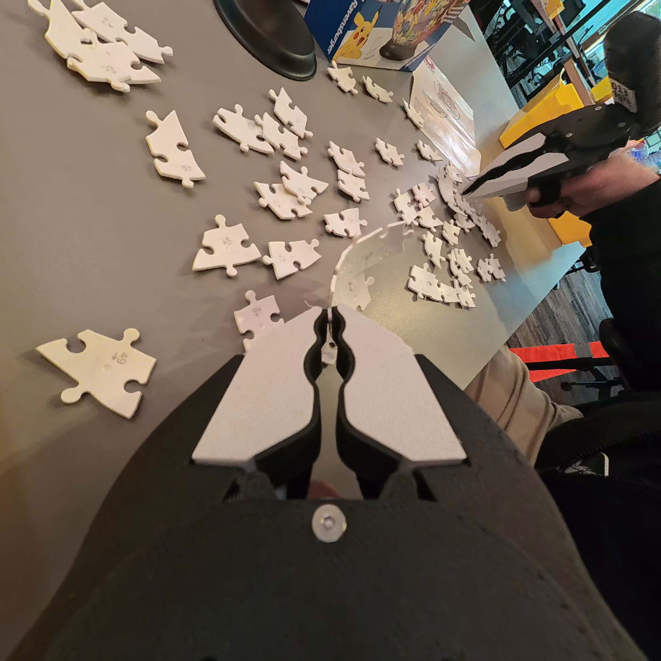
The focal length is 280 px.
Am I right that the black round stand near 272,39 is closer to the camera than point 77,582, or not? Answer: no
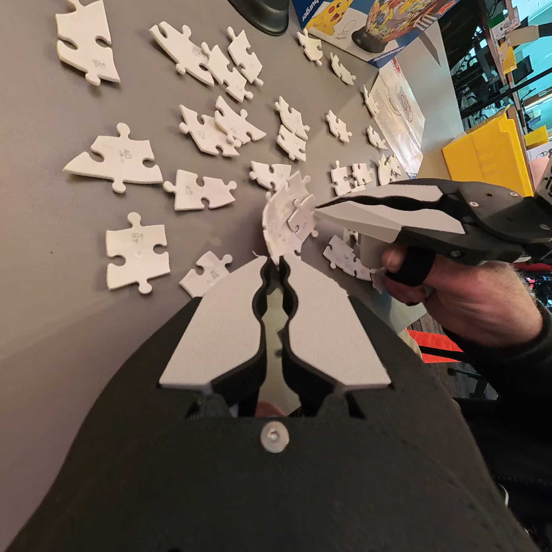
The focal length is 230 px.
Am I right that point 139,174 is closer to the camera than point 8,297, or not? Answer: no
